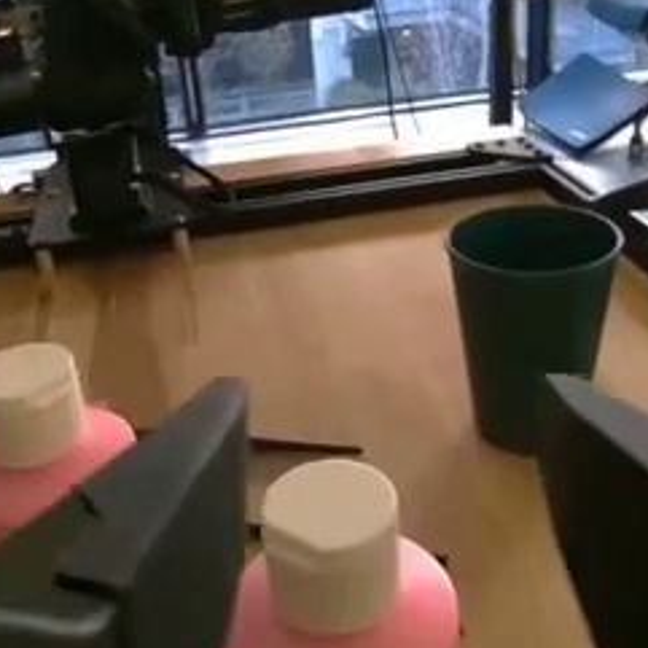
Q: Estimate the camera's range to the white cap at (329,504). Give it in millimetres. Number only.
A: 166
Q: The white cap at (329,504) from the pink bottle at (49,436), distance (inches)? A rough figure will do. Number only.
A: 3
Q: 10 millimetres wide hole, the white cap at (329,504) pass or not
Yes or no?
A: No.
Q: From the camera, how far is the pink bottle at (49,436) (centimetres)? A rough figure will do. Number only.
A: 22
